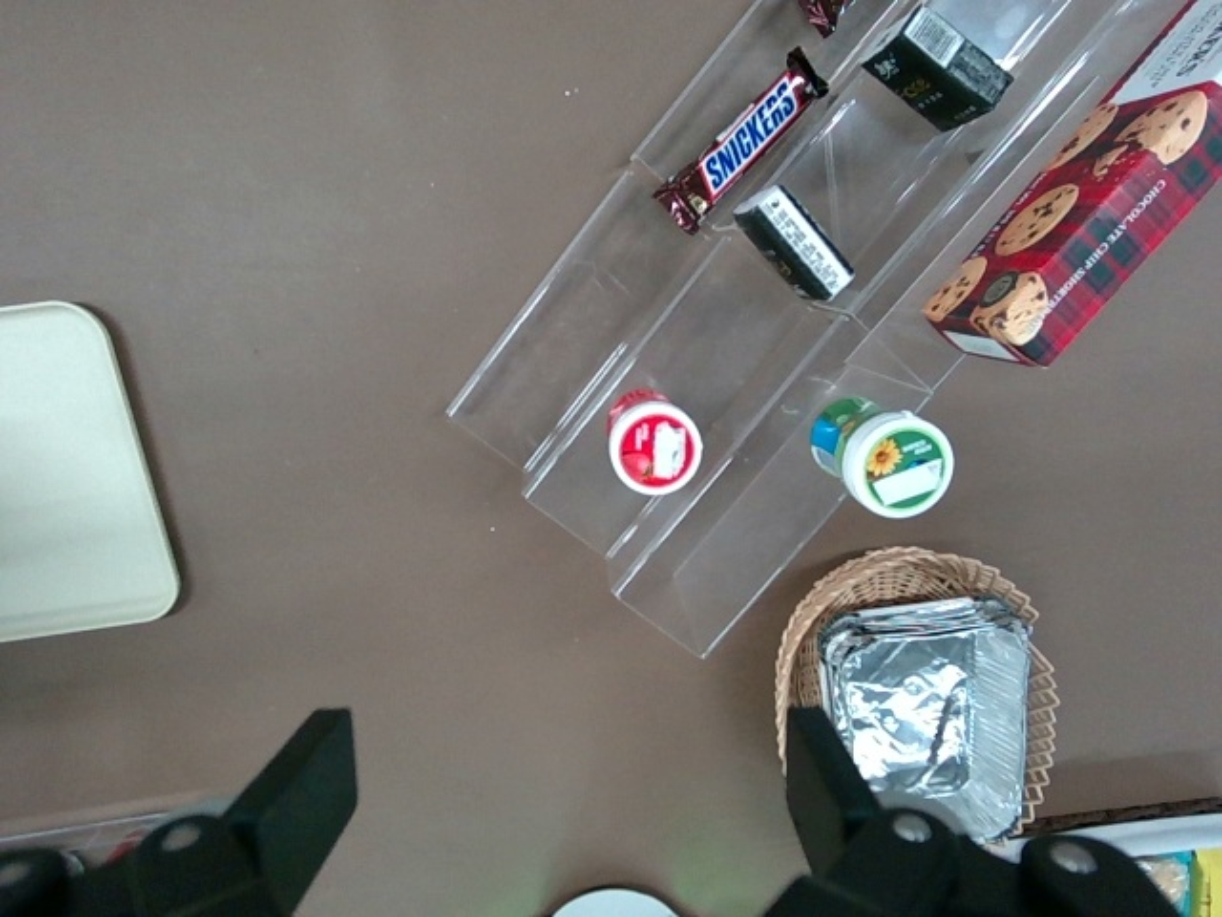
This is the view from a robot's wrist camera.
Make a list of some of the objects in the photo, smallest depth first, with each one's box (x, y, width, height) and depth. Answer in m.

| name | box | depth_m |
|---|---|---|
| white round lid | [842, 411, 113, 109] | 0.373 |
| small black box | [733, 185, 120, 115] | 0.401 |
| chocolate bar | [653, 48, 176, 187] | 0.491 |
| clear acrylic stepped rack | [449, 0, 729, 657] | 0.584 |
| silver foil package | [819, 598, 210, 243] | 0.615 |
| round wicker basket | [775, 548, 285, 285] | 0.625 |

